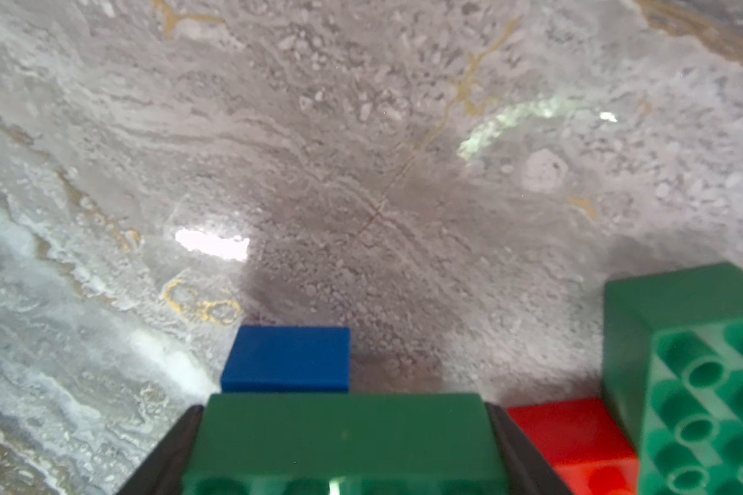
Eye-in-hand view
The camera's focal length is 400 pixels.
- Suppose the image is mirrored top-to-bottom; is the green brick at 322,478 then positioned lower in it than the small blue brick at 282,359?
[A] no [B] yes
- A
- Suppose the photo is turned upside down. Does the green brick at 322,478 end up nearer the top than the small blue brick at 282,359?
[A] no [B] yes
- B
